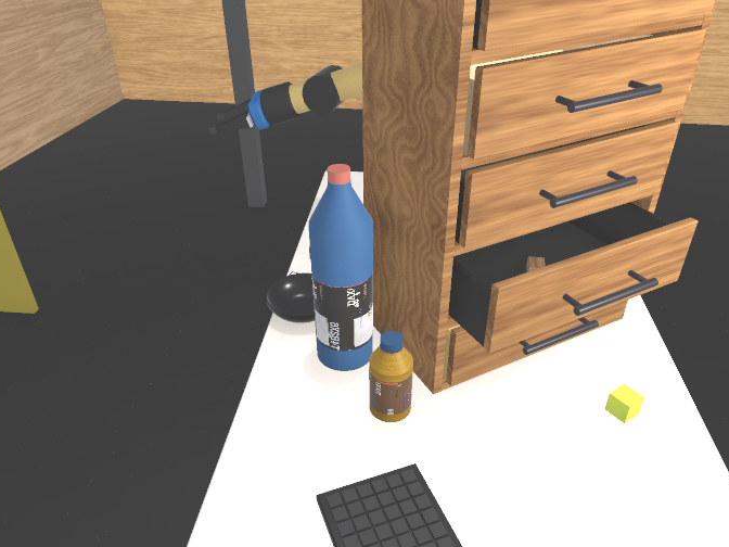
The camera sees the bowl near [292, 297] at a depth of 104.1 centimeters.
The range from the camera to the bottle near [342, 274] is 79.5 centimeters.
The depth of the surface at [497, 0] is 56.9 centimeters.
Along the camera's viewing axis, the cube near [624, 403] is 79.6 centimeters out.
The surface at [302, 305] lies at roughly 102.6 centimeters from the camera.
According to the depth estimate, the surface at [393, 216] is 81.4 centimeters from the camera.
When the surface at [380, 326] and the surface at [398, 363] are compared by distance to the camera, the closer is the surface at [398, 363].
